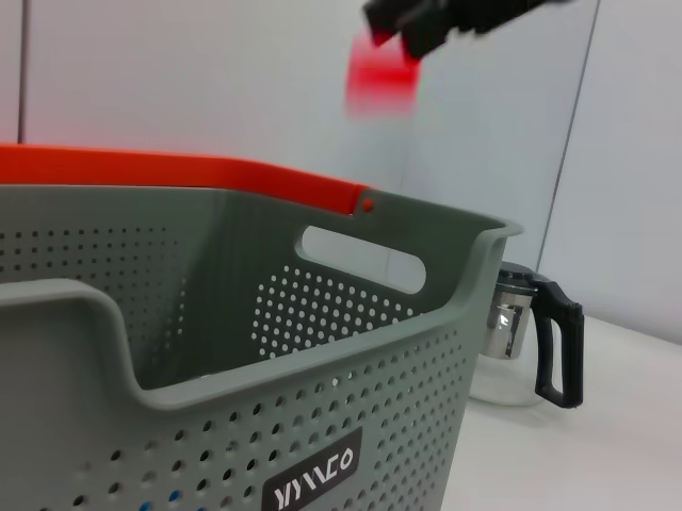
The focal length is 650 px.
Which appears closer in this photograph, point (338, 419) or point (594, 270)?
point (338, 419)

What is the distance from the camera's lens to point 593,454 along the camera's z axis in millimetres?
541

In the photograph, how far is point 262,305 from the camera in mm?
507

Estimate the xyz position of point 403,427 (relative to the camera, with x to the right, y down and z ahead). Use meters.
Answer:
(0.032, 0.079, 0.307)

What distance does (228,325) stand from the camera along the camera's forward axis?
51.5cm

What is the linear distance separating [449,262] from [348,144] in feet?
0.779

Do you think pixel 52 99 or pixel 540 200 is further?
pixel 540 200

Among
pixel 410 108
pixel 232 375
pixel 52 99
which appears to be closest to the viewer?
pixel 232 375

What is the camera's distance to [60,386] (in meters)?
0.160

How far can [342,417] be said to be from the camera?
0.259 meters

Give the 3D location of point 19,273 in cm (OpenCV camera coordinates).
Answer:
(-19.3, 0.8, 40.2)

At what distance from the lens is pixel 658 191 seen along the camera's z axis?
2.946 ft

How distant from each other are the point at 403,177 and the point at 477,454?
30.4cm

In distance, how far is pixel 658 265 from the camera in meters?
0.912

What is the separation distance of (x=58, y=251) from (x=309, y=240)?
249 millimetres

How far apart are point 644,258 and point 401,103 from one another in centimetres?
48.1

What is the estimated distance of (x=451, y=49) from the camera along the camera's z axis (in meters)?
0.689
